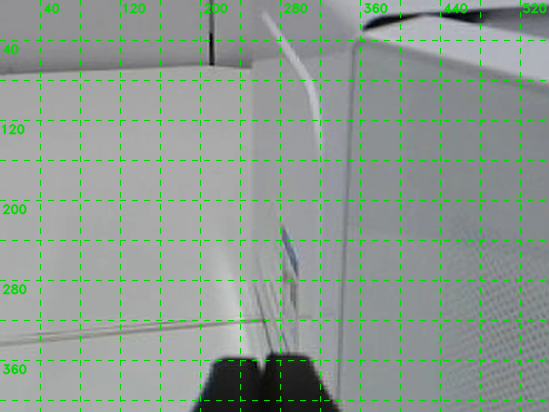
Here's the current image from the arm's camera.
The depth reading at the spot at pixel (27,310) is 58 cm.
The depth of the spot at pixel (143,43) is 106 cm.
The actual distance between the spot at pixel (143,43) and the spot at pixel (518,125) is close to 90 cm.
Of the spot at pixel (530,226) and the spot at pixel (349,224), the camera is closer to the spot at pixel (530,226).
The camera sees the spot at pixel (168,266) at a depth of 63 cm.
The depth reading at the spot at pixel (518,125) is 22 cm.
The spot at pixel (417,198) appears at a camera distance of 25 cm.
